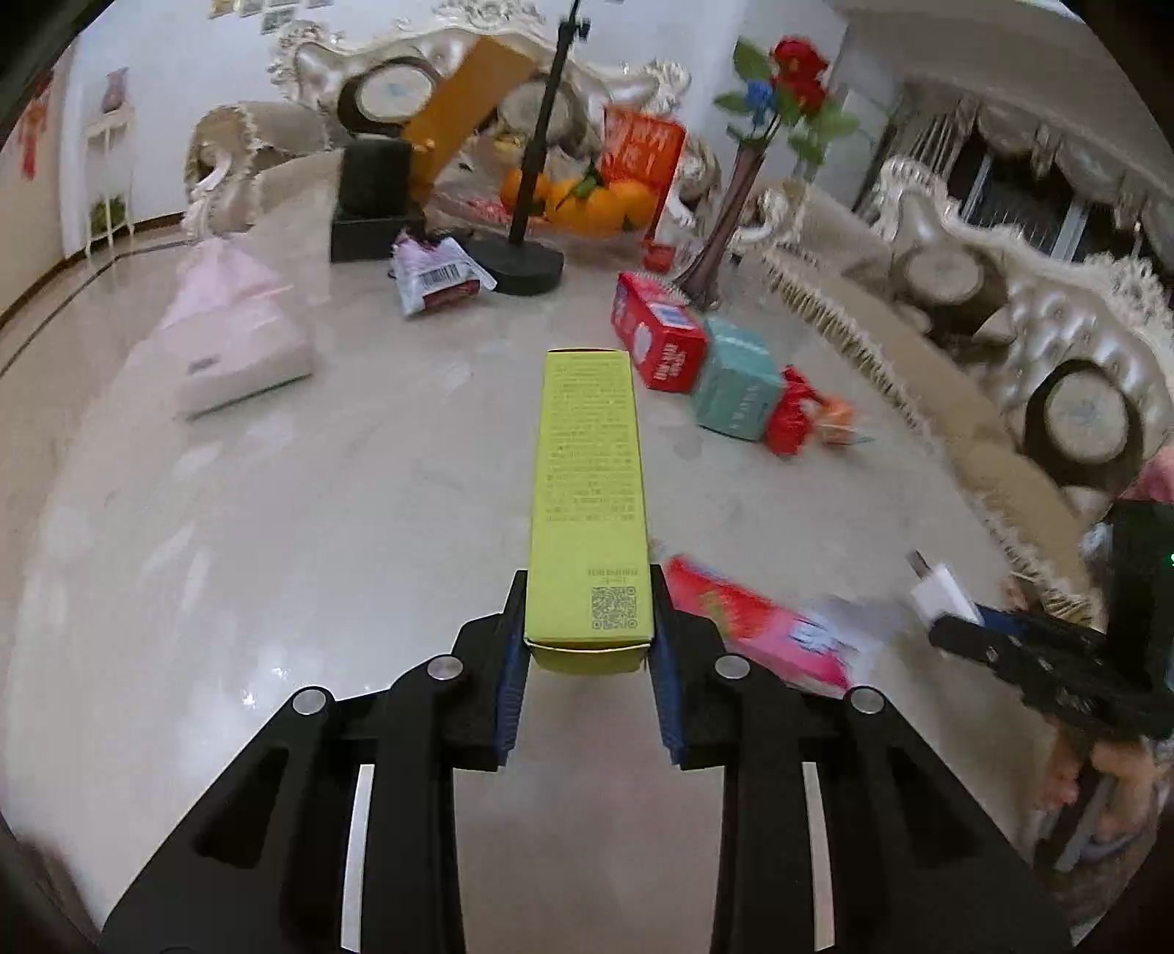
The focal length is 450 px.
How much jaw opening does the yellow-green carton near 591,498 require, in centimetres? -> Somewhere near 2.8 cm.
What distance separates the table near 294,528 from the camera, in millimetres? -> About 161 mm from the camera.
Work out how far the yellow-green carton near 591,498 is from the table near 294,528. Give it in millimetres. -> My estimate is 136 mm.
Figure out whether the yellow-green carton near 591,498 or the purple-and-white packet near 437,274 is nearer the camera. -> It's the yellow-green carton.
